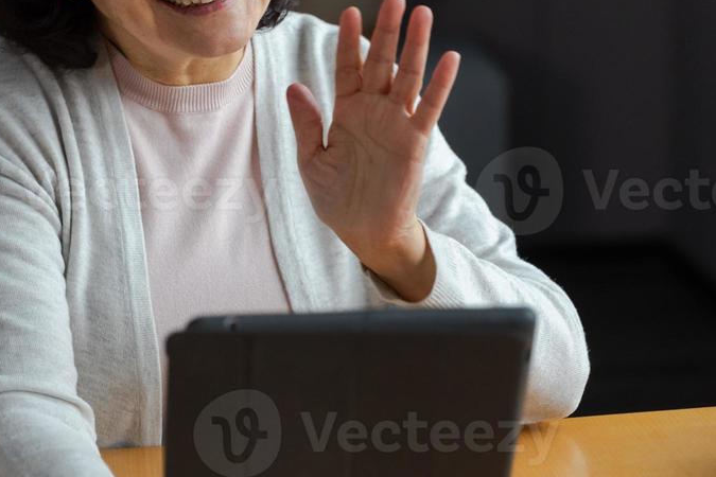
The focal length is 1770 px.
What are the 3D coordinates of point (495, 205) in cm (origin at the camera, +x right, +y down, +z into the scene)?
(32, -8, 406)

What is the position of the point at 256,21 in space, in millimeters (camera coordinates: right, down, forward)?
(-95, -202, 1646)

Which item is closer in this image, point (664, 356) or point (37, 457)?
point (37, 457)

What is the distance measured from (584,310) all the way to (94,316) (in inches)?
99.5

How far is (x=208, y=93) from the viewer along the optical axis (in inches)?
66.8

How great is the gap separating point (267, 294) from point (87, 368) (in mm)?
185

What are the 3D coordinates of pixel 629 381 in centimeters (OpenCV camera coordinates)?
(54, 28, 355)

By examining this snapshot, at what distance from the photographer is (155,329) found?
1596 mm

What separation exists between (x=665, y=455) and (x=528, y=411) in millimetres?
119

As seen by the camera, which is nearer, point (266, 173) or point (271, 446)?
point (271, 446)

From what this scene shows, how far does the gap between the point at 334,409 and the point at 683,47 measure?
3.35 metres

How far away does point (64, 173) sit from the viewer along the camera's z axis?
1.58 m

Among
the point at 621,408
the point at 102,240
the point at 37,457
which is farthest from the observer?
the point at 621,408

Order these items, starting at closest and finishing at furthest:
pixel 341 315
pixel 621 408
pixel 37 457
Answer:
1. pixel 341 315
2. pixel 37 457
3. pixel 621 408

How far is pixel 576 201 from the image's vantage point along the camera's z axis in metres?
4.37

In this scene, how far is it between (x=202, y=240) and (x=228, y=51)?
0.58ft

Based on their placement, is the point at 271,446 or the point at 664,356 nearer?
the point at 271,446

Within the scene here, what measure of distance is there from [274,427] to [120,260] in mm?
547

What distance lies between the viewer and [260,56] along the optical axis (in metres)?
1.75

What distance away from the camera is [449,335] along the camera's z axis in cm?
107

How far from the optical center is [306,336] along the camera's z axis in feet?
3.47

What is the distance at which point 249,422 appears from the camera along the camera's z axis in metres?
1.07

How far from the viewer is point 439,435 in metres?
1.10
